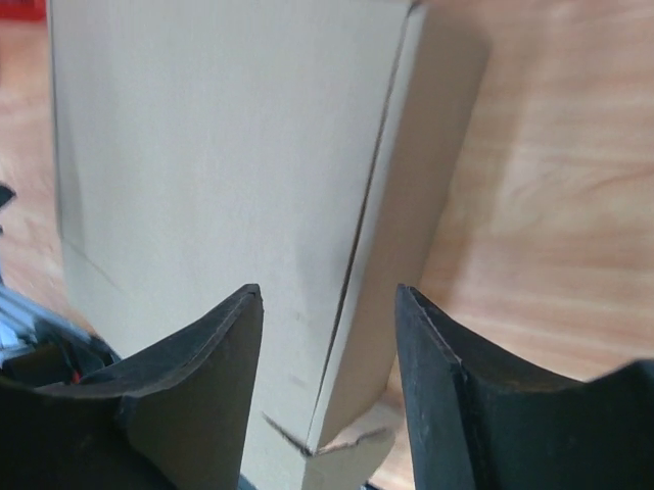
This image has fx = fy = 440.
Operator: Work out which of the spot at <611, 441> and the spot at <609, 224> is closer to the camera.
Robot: the spot at <611, 441>
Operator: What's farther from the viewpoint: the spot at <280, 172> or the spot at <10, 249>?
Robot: the spot at <10, 249>
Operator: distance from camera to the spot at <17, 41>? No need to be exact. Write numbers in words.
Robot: forty-five centimetres
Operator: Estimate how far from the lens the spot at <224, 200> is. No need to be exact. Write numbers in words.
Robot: twenty centimetres
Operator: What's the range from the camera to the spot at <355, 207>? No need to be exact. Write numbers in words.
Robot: sixteen centimetres
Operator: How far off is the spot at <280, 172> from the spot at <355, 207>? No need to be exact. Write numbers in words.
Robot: four centimetres
